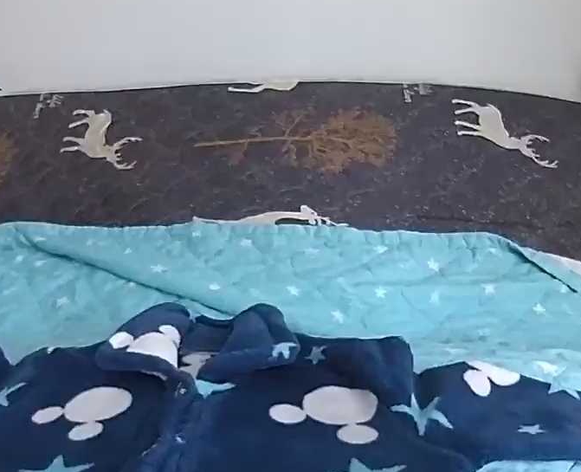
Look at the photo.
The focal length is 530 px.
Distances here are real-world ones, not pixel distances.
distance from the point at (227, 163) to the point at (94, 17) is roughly 680 mm
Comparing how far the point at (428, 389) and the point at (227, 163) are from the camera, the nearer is the point at (428, 389).
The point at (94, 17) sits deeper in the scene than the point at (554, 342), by 583 mm.
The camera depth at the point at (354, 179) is 1108 mm.
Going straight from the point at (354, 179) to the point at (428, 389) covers 722 mm.
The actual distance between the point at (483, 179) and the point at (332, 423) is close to 839 mm.
